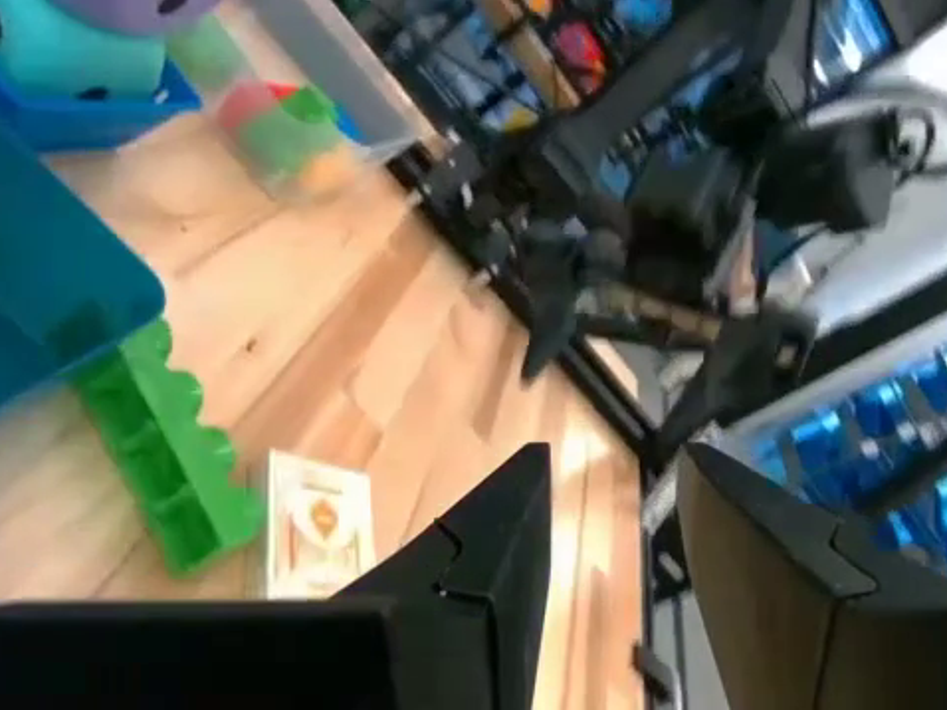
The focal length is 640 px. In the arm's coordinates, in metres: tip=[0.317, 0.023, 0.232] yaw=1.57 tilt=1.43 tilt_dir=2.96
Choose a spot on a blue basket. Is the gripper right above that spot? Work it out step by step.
Blue basket: pixel (60, 123)
Spot straight below the gripper: below the image
Offset right in the image ≈ -0.165 m
Offset up in the image ≈ 0.236 m
Image right, in the arm's axes = (cos(yaw), sin(yaw)) = (cos(1.57), sin(1.57)) = (0.001, 1.000)
Image up, in the arm's axes = (-sin(yaw), cos(yaw)) = (-1.000, 0.001)
Move = offset right × image right + offset up × image up = -0.165 × (0.001, 1.000) + 0.236 × (-1.000, 0.001) = (-0.236, -0.165) m
Target = tip + move = (0.317, 0.023) + (-0.236, -0.165) = (0.081, -0.142) m
Length of the move = √((-0.236)² + (-0.165)²) = 0.288 m
Lined up (within 0.02 m)? 0.288 ≥ 0.02, so no
